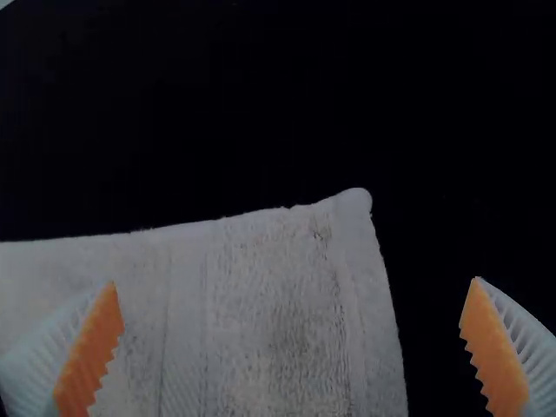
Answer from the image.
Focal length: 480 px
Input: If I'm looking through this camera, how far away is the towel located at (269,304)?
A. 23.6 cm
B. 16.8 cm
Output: B
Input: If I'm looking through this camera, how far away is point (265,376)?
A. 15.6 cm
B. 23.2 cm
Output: A
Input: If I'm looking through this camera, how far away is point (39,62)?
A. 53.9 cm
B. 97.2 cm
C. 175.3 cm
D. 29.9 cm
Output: D
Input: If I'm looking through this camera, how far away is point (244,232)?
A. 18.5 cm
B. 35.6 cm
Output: A
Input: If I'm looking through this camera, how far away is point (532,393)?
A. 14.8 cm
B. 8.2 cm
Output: B
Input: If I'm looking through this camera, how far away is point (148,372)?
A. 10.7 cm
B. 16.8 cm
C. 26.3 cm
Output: B
